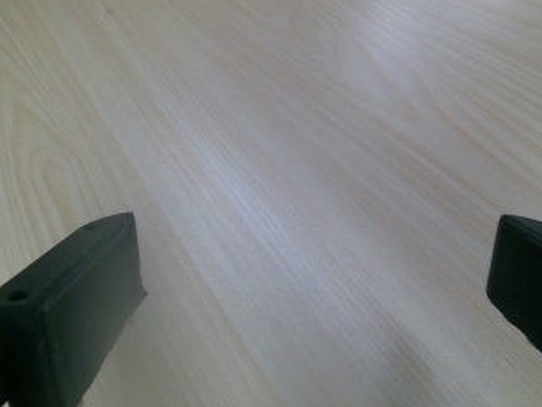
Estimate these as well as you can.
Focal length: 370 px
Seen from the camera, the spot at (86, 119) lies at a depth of 20.4 centimetres.
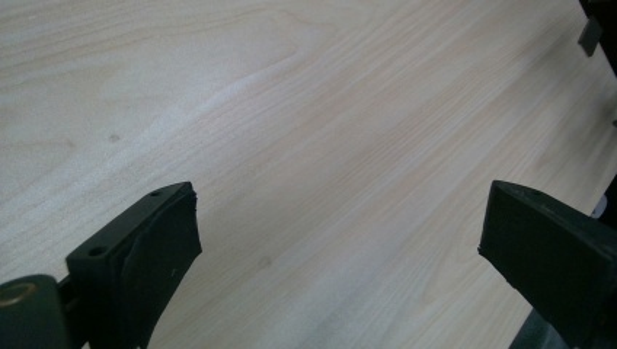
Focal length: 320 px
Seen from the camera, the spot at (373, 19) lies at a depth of 19.4 centimetres.
